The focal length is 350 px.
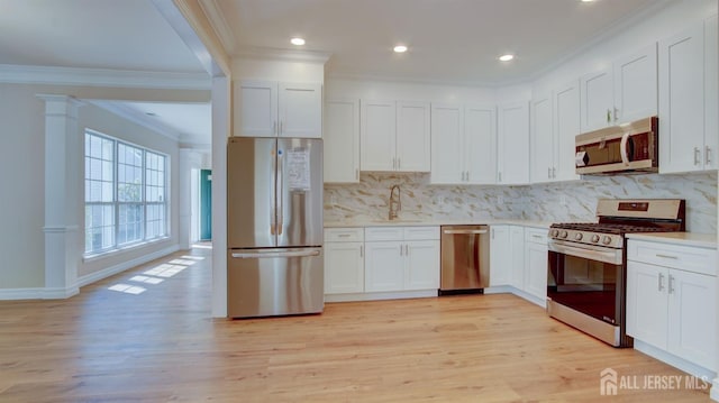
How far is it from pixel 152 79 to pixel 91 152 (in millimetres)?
1781

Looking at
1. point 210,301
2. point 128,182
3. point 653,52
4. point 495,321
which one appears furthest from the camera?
point 128,182

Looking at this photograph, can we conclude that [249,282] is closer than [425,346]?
No

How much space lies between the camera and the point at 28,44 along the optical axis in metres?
3.42

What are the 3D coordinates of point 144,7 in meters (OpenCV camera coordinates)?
(-1.65, -1.49, 2.72)

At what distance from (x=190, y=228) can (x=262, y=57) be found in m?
5.84

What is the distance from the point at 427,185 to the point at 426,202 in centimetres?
23

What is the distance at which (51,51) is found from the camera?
358 centimetres

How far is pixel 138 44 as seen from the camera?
11.1 ft

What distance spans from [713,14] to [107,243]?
7303mm

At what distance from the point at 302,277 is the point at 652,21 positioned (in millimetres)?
3706

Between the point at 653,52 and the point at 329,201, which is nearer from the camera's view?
the point at 653,52

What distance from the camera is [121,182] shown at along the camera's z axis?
589 centimetres

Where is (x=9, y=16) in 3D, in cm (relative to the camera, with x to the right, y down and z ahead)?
(-282, -150, 285)

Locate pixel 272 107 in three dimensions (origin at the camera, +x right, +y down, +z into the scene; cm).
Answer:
(-88, -96, 359)

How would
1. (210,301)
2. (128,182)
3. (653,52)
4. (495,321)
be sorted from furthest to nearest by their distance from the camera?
(128,182) > (210,301) > (495,321) > (653,52)

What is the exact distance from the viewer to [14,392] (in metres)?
2.15

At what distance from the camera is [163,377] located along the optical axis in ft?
7.59

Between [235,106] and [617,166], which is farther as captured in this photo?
[235,106]

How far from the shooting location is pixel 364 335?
303 centimetres

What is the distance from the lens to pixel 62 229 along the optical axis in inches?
163

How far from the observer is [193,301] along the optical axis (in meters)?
3.99

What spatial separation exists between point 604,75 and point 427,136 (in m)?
1.82
